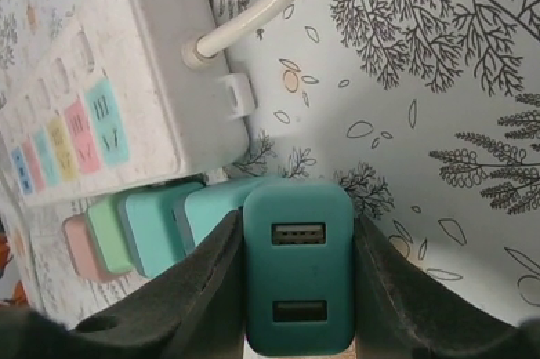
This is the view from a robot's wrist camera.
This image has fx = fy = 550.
**Is the claim 'the teal plug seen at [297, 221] is nearer the camera than the white power strip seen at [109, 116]' false?**
no

**If the two objects switched spots, which would shift right in the camera's view, the white power strip or the teal plug?**
the white power strip

**If a tool must reach the white power strip from the side not facing the teal plug, is that left or right, from the camera's view?**
left

**Which would a lidar pulse from the camera bounce back from later: the white power strip or the teal plug?**
the white power strip

